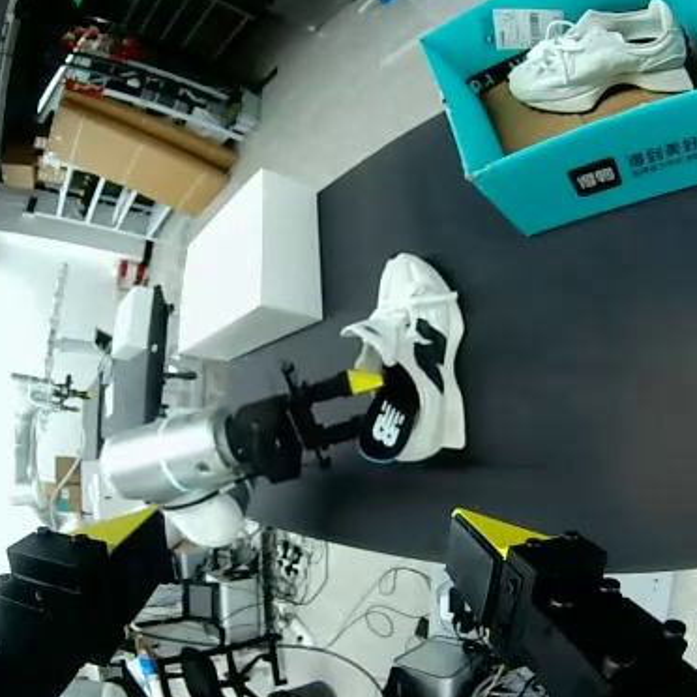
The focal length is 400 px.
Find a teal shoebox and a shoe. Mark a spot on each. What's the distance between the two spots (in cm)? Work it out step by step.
Teal shoebox: at (555, 169), depth ≈ 29.8 cm
Shoe: at (413, 332), depth ≈ 47.8 cm
Difference across the image ≈ 18.9 cm
Depth difference = 47.8 - 29.8 = 18.0 cm
Distance = √(difference across the image² + depth difference²) = √(18.9² + 18.0²) = 26.1 cm
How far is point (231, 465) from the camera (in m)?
0.460
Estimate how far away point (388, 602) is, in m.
1.410
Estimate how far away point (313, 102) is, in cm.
233.7
